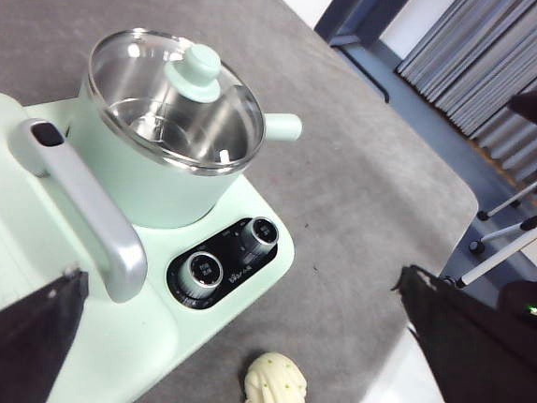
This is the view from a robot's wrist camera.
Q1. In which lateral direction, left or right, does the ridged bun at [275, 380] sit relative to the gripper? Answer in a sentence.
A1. The side of the gripper that the ridged bun at [275, 380] is on is the right.

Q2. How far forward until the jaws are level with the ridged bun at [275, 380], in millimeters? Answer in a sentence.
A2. Along the tool axis, the ridged bun at [275, 380] sits beyond the tool tip by 181 mm.

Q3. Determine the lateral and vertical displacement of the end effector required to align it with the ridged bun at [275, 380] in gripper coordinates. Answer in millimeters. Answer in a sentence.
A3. The sideways and vertical offset from the gripper's axis to the ridged bun at [275, 380] is 26 mm right and 222 mm down.

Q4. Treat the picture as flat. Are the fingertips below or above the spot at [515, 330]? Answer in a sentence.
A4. The fingertips appear above the spot at [515, 330] in the picture.

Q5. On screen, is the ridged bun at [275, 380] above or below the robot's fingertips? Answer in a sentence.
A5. In the shot, the ridged bun at [275, 380] is below the robot's fingertips.

